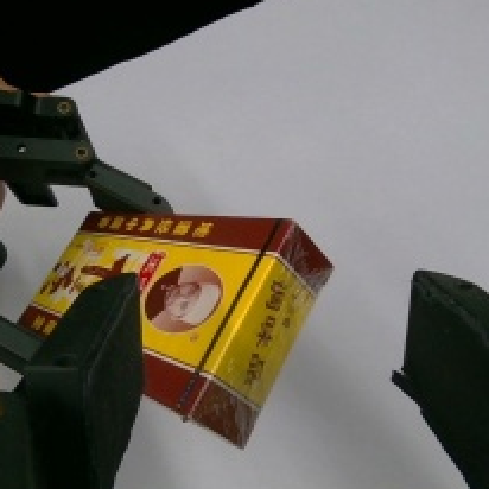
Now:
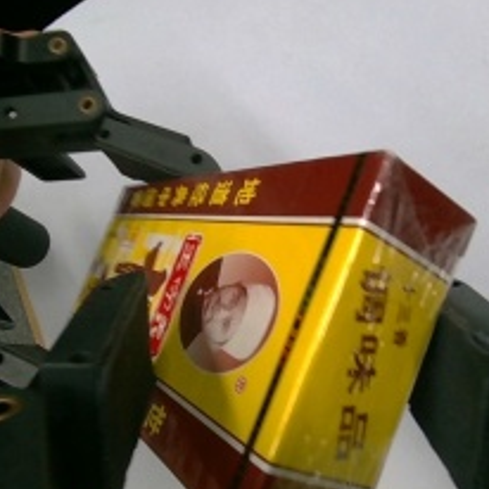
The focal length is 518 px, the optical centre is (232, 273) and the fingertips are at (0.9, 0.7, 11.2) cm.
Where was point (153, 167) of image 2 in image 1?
[124, 202]
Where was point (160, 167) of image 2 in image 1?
[130, 203]
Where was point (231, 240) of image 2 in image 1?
[189, 257]
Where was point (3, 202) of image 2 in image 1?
out of view
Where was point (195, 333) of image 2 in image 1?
[159, 311]
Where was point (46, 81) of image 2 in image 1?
[46, 130]
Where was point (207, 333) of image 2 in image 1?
[169, 311]
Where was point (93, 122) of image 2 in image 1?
[84, 165]
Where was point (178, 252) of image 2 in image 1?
[145, 261]
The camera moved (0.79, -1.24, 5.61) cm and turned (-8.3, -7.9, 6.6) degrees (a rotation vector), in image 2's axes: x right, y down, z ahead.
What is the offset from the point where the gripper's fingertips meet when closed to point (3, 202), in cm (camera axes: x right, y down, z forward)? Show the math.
Same point in image 1: out of view, so can't triangulate
Depth by eye ~ 19.4 cm
Right of the camera = (x - centre x) * depth / focal length = (3 - 232) * 19.4 / 518 = -8.6 cm
Down from the camera = (y - centre y) * depth / focal length = (202 - 273) * 19.4 / 518 = -2.7 cm
Offset = (right, down, depth) - fingertips = (-8.6, -2.7, 19.4) - (0.9, 0.7, 11.2) = (-9.5, -3.4, 8.2) cm
Between the fingers? no
